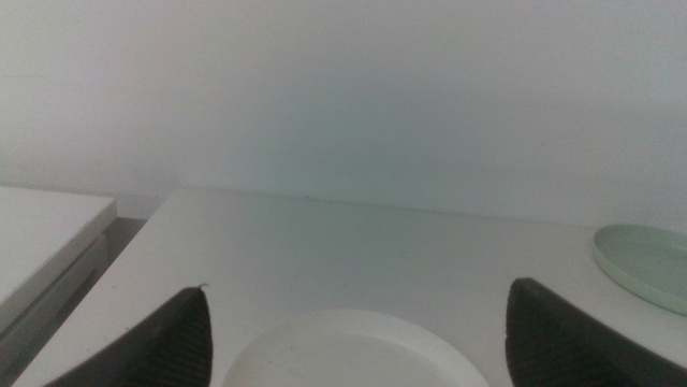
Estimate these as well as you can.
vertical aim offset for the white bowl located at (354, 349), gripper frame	7.4 in down
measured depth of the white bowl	15.6 in
